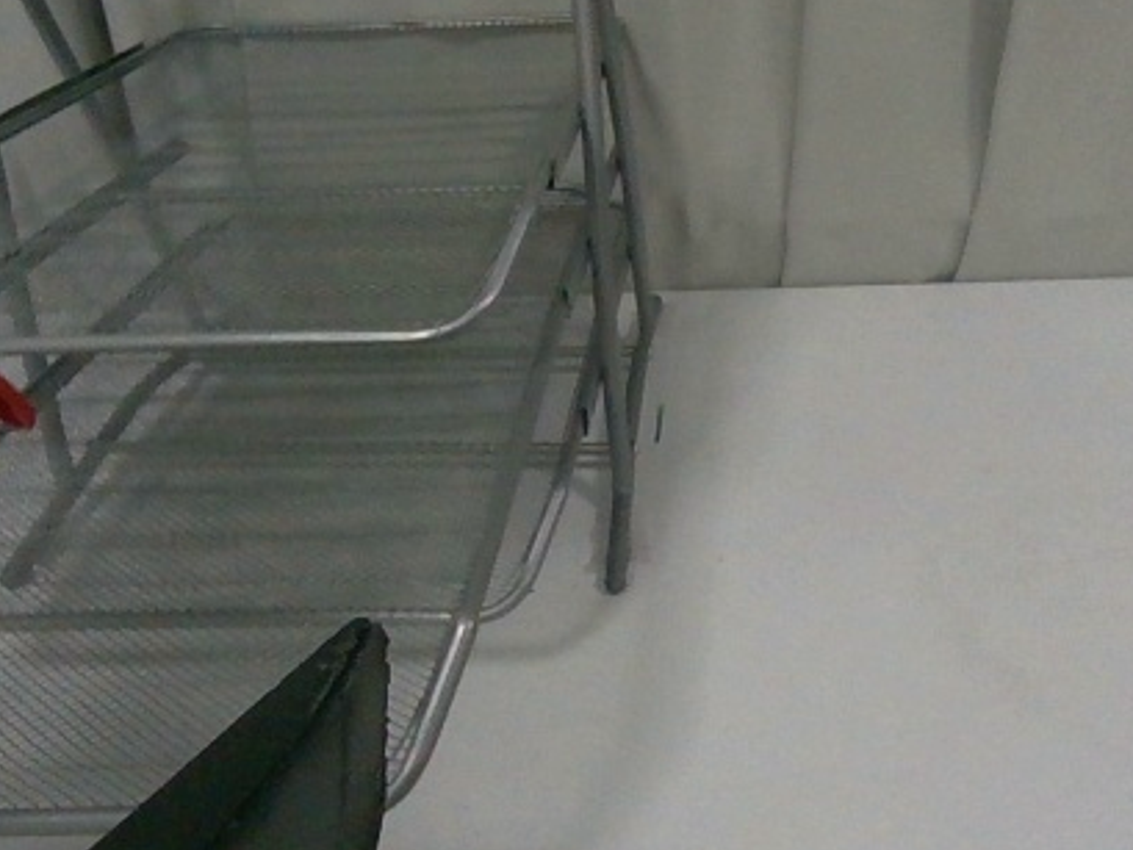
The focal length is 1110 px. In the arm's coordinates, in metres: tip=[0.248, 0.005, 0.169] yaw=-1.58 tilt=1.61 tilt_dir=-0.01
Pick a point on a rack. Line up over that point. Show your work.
Rack: pixel (605, 391)
Going straight down, the gripper lands: below the picture
Error right in the picture ≈ -0.064 m
Error up in the picture ≈ 0.384 m
Picture right, in the arm's axes = (cos(yaw), sin(yaw)) = (cos(-1.58), sin(-1.58)) = (-0.009, -1.000)
Picture up, in the arm's axes = (-sin(yaw), cos(yaw)) = (1.000, -0.009)
Move = error right × picture right + error up × picture up = -0.064 × (-0.009, -1.000) + 0.384 × (1.000, -0.009) = (0.385, 0.061) m
Target = tip + move = (0.248, 0.005) + (0.385, 0.061) = (0.633, 0.066) m
Distance to move = √(0.385² + 0.061²) = 0.390 m
Lined up before moving (within 0.02 m)? 0.390 ≥ 0.02, so no
